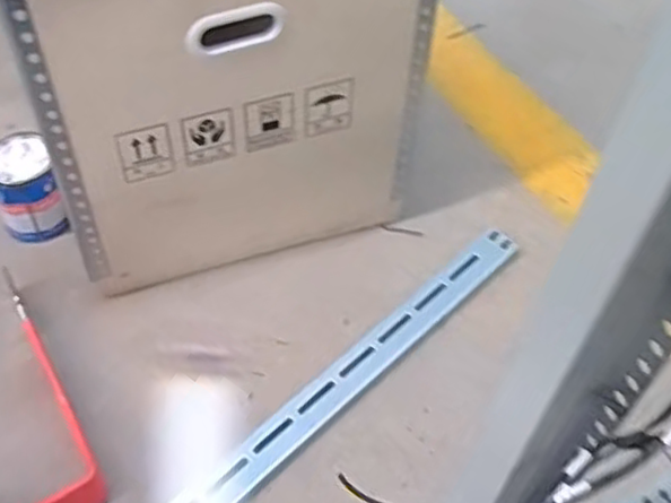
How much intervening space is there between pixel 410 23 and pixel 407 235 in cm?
37.7

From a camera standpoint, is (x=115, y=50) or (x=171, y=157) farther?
(x=171, y=157)

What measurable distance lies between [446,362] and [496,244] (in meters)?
0.170

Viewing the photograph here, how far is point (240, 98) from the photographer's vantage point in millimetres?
820

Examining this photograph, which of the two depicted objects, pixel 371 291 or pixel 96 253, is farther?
pixel 371 291

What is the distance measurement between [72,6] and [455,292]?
0.624 m

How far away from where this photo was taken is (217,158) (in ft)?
2.888

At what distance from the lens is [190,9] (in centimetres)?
70.6

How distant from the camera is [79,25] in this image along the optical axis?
672 mm

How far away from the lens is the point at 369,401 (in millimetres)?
974

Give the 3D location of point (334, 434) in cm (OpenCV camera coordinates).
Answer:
(-0.4, 21.4, 94.5)

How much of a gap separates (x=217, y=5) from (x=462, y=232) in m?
0.535

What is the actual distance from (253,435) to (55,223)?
42.1 cm

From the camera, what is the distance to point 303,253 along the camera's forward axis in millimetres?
1103

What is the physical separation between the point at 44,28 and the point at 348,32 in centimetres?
32.0

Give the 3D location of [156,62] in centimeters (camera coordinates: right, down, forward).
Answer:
(-18.2, -19.1, 73.7)

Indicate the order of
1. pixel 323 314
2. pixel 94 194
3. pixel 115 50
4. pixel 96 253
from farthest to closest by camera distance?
pixel 323 314 > pixel 96 253 > pixel 94 194 > pixel 115 50

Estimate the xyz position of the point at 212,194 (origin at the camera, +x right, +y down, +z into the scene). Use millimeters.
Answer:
(-154, -71, 934)

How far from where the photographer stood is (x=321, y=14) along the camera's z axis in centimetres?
77.1

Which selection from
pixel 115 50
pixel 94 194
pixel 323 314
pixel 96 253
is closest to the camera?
pixel 115 50

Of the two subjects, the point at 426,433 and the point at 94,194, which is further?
the point at 426,433

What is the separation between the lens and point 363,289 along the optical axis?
41.65 inches

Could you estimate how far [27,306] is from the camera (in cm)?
99.1
